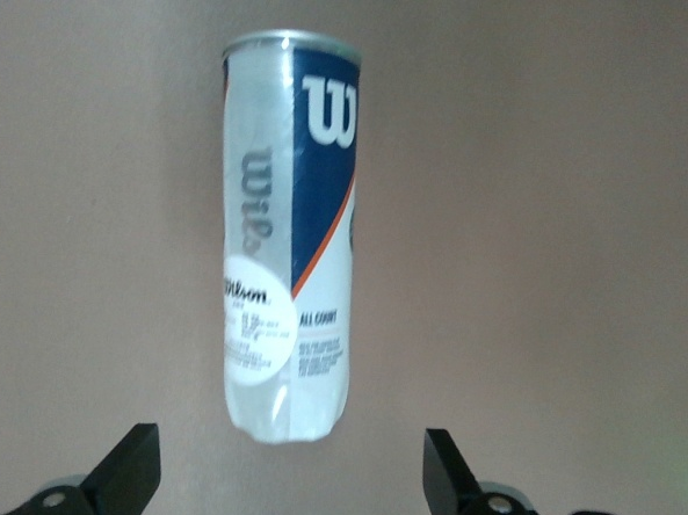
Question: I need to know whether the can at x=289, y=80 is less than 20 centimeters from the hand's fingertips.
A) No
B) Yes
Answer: B

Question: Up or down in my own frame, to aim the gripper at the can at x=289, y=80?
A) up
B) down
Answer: A

